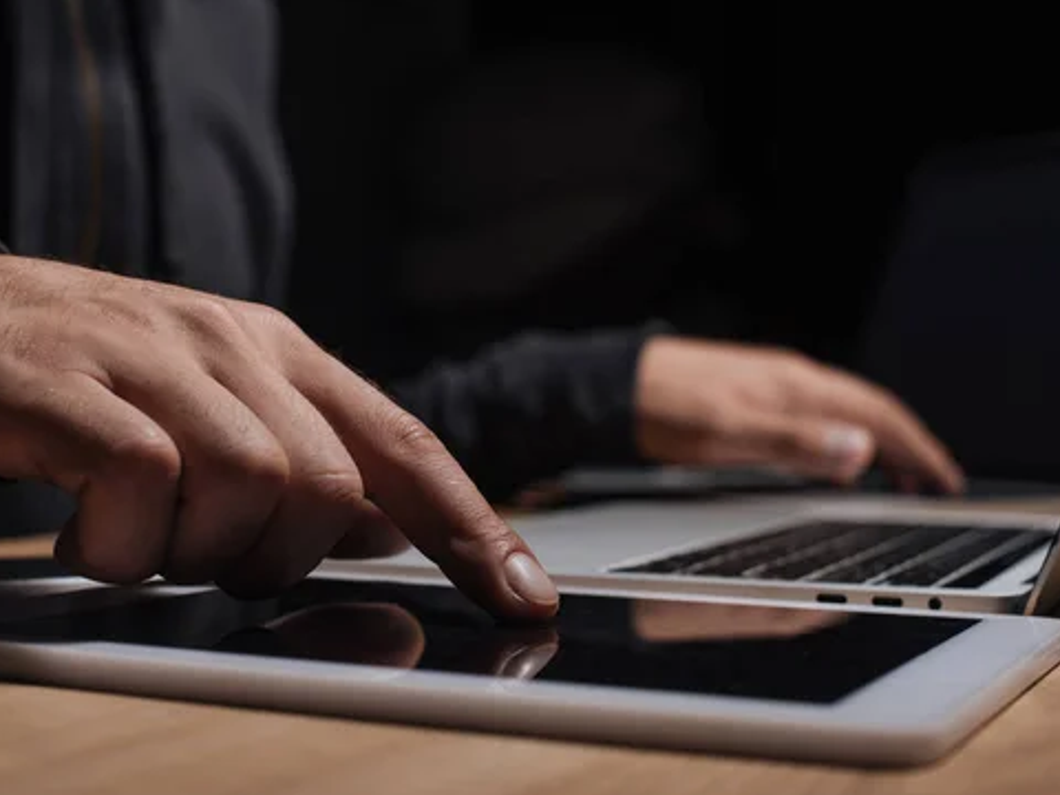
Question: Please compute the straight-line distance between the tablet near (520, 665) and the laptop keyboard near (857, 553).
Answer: 9.0 inches

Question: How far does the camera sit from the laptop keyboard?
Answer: 24.6 inches

